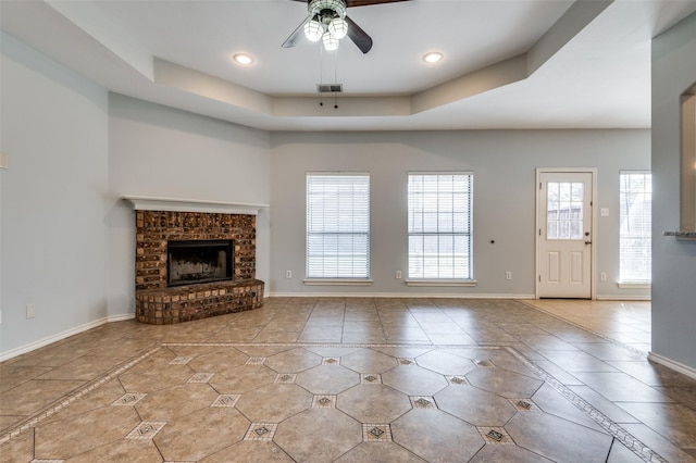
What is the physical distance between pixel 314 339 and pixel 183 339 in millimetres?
1334

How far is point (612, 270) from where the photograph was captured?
4453mm

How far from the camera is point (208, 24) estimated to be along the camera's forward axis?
8.39 feet

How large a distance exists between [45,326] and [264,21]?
3.58 m

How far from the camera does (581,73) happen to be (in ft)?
9.56

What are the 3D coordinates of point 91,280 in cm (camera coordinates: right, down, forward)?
(-294, 57, 321)

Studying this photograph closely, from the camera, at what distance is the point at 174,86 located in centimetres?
324

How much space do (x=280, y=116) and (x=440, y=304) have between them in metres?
3.62

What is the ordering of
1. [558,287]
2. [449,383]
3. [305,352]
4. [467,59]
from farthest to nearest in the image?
[558,287]
[467,59]
[305,352]
[449,383]

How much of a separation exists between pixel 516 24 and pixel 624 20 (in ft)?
2.49

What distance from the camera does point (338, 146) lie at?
463 centimetres

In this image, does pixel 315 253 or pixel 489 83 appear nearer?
pixel 489 83

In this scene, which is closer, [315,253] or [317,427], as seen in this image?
[317,427]

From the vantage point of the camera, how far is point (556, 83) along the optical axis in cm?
311

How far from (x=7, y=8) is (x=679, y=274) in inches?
218

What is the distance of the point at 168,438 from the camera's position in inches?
57.8

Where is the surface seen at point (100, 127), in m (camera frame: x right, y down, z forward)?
(-2.92, -1.23, 3.30)

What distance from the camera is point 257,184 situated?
4.56 meters

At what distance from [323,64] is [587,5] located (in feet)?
7.80

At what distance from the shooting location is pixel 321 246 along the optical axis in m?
4.70

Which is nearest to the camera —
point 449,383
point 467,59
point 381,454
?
point 381,454

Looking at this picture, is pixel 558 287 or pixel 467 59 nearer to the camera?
pixel 467 59

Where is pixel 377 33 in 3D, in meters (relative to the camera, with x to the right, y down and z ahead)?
(0.28, -1.89, 2.66)
